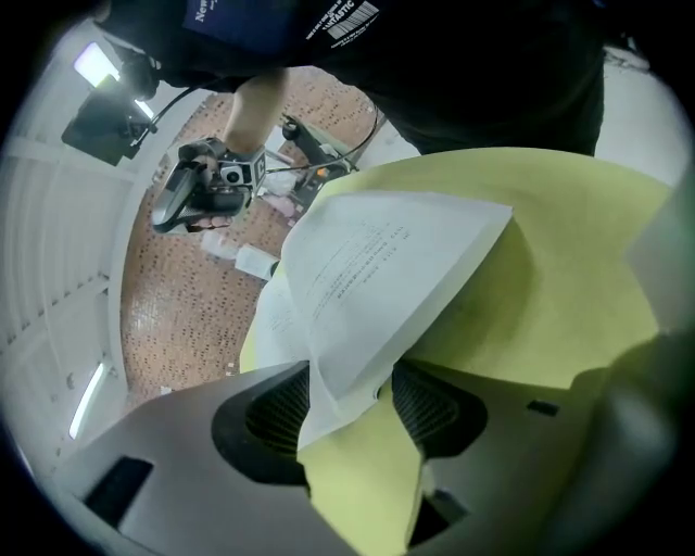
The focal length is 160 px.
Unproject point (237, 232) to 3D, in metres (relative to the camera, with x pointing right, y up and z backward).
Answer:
(-1.593, 0.648, -1.990)

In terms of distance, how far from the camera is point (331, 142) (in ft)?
6.741

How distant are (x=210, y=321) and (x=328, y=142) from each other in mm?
3309

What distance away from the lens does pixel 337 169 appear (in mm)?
1633

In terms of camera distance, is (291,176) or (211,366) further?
(211,366)

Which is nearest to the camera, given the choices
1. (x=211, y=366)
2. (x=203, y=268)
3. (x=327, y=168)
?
(x=327, y=168)

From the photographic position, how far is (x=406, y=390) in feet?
0.317

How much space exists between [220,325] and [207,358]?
0.778 metres

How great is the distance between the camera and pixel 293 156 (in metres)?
1.917

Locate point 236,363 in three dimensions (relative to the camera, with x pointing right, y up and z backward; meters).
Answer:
(-2.139, -1.567, -2.501)

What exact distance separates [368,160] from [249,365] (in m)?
2.949

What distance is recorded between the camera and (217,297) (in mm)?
2075

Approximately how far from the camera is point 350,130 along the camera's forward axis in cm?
216.5

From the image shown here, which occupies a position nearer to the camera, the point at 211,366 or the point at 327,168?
the point at 327,168

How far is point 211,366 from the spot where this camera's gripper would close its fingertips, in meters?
3.649

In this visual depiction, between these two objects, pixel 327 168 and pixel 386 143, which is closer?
pixel 327 168

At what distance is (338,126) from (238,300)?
317.0cm

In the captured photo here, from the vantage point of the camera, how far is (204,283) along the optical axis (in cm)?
192.1

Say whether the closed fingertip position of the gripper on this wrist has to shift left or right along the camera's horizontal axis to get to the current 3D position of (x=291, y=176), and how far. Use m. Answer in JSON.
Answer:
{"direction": "left", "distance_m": 0.686}

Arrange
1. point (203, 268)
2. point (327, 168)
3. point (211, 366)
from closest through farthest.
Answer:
point (327, 168)
point (203, 268)
point (211, 366)

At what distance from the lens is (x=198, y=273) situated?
1.830 meters

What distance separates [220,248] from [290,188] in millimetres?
1141

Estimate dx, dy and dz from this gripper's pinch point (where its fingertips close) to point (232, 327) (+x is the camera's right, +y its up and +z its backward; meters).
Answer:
(-1.961, -0.745, -2.212)

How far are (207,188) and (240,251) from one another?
2.118 m

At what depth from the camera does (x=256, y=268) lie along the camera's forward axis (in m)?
2.035

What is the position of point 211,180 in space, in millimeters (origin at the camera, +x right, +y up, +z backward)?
(-212, 150, -182)

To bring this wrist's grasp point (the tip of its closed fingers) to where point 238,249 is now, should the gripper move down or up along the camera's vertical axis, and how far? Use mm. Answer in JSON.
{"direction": "up", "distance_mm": 449}
